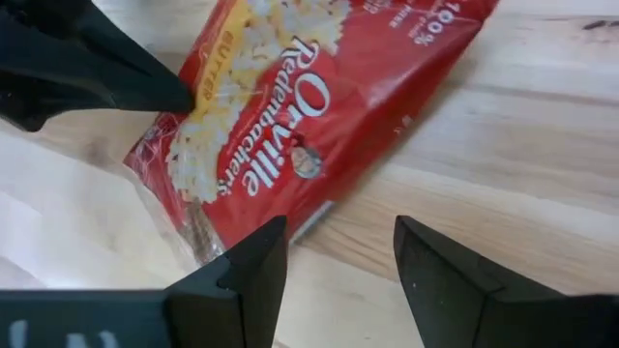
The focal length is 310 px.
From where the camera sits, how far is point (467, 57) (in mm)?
114

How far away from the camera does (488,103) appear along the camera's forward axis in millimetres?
110

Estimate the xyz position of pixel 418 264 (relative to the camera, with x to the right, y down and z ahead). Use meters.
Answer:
(0.030, 0.024, 0.085)

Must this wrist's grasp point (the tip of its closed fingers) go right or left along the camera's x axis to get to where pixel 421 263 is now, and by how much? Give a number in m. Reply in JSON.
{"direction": "right", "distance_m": 0.019}

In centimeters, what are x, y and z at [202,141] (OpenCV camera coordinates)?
(-5.3, -1.7, 15.3)

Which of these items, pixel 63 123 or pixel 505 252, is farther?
pixel 63 123

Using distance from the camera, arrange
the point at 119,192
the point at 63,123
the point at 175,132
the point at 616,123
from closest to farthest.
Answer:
the point at 616,123 < the point at 175,132 < the point at 119,192 < the point at 63,123

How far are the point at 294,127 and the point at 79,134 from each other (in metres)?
0.178

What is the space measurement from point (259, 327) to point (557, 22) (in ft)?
0.425

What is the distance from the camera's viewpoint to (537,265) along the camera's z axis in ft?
0.330

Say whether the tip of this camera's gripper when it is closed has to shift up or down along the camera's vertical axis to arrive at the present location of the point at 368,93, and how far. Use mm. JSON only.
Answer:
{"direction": "up", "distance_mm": 48}

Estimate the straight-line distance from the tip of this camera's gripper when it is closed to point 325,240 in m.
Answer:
0.026

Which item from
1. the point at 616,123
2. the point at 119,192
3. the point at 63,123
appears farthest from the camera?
the point at 63,123

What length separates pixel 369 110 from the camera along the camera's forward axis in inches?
4.32

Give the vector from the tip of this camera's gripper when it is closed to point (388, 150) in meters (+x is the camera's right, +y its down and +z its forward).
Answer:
(0.020, -0.029, 0.015)

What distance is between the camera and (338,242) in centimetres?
13.0

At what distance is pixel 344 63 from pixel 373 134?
2.8 cm

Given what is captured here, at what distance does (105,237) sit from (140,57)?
4.47 inches

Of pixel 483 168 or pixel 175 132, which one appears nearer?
pixel 483 168

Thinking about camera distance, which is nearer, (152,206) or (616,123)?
(616,123)

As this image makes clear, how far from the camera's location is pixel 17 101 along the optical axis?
0.488ft

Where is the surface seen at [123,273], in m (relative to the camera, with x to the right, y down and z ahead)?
(-0.113, 0.058, 0.187)

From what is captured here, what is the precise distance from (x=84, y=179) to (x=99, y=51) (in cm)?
9.4

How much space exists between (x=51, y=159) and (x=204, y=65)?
16.1 cm

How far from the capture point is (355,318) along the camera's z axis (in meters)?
0.125

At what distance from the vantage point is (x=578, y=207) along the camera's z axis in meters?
0.097

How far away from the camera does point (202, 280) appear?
0.062 metres
